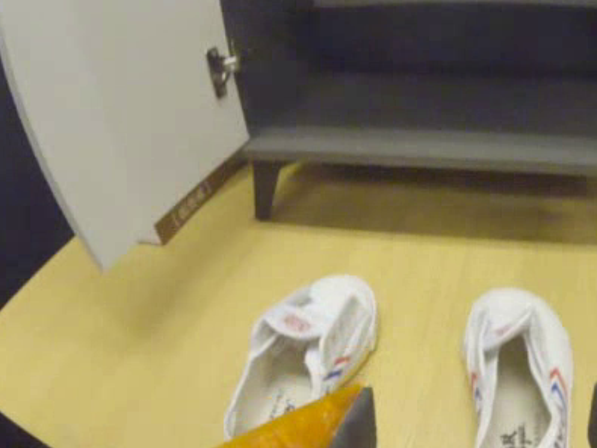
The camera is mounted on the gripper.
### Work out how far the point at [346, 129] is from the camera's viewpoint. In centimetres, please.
Roughly 51.7 cm from the viewpoint.

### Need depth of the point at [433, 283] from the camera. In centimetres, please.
45.9 cm from the camera.

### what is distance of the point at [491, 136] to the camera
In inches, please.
The depth is 17.5 in.

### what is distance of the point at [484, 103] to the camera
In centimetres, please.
Maybe 51.2 cm.

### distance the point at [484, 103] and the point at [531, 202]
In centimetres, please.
Just about 14.8 cm.

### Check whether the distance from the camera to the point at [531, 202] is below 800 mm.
yes

